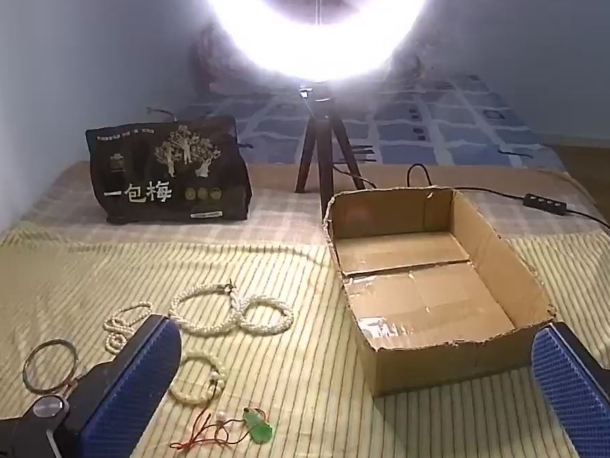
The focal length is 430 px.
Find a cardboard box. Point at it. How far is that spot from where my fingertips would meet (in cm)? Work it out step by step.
Where the fingertips would meet: at (357, 311), depth ≈ 12.9 cm
Cardboard box: at (444, 302), depth ≈ 43.0 cm
Forward = object depth - fingertip depth = 43.0 - 12.9 = 30.1 cm
Right of the fingertips ≈ 9.3 cm
Down from the fingertips ≈ 7.6 cm
Total distance = √(forward² + right² + down²) = √(30.1² + 9.3² + 7.6²) = 32.4 cm
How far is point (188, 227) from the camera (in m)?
0.569
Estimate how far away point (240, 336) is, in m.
0.391
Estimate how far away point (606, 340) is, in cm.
36.0
